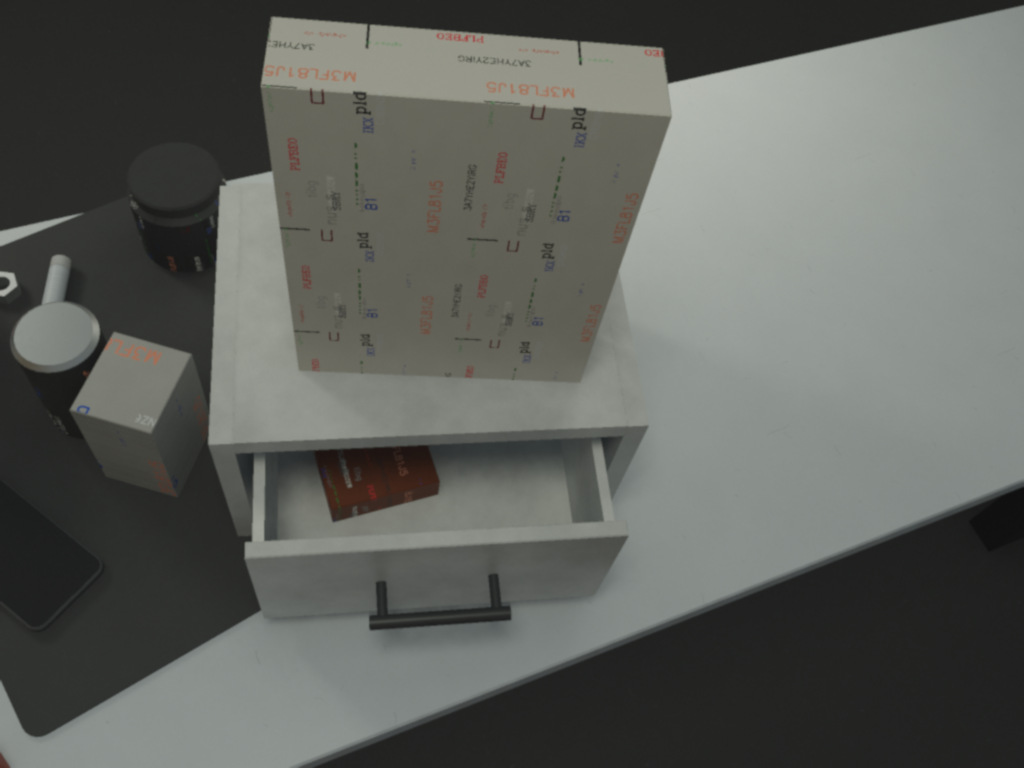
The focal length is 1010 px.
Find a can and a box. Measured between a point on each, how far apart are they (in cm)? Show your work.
Can: pixel (58, 356), depth ≈ 77.4 cm
Box: pixel (455, 193), depth ≈ 56.9 cm
Gap in the image plane ≈ 32.9 cm
Depth gap = 77.4 - 56.9 = 20.5 cm
Distance = √(gap in the image plane² + depth gap²) = √(32.9² + 20.5²) = 38.8 cm
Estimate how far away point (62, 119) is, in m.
1.982
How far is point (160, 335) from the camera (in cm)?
93.3
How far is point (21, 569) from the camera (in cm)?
80.3
